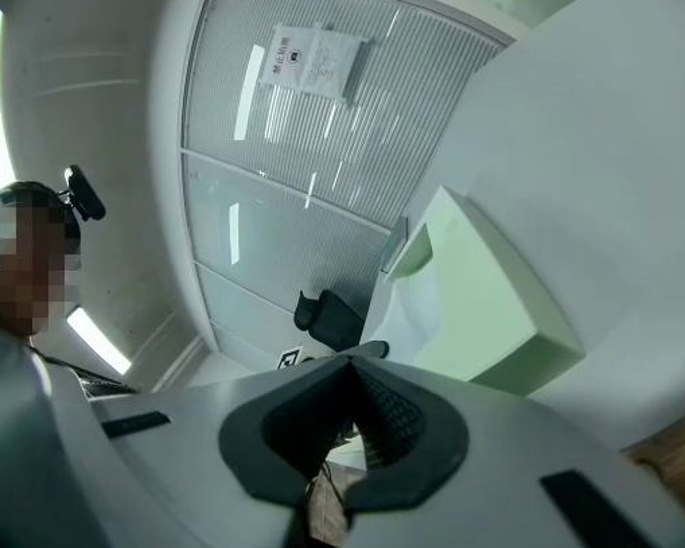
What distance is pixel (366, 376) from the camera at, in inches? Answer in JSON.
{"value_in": 3.6}

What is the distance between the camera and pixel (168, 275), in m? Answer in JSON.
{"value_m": 2.212}

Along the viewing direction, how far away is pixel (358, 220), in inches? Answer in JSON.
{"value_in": 42.2}

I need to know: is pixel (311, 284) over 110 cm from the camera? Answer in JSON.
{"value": true}

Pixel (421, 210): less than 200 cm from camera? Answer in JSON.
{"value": true}

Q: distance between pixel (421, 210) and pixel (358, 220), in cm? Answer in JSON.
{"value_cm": 48.2}

